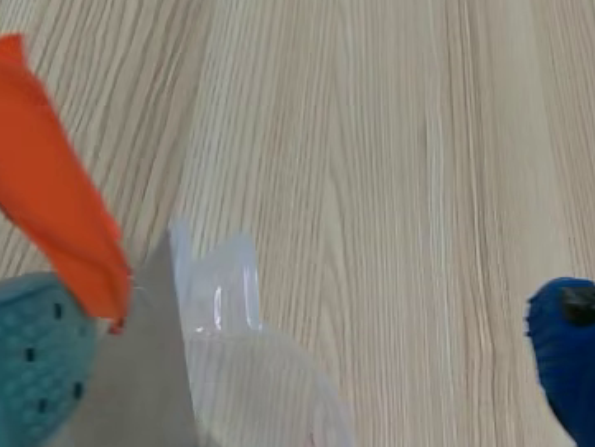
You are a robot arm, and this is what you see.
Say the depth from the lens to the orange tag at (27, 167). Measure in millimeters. Approximately 94 millimeters.
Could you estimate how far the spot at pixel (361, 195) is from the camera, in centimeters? Approximately 36.1 centimeters.
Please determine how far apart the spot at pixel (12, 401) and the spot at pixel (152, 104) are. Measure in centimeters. Approximately 25.4 centimeters.
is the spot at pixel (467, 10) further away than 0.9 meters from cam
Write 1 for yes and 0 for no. 0
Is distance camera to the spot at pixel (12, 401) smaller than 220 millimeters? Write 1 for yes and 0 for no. 1
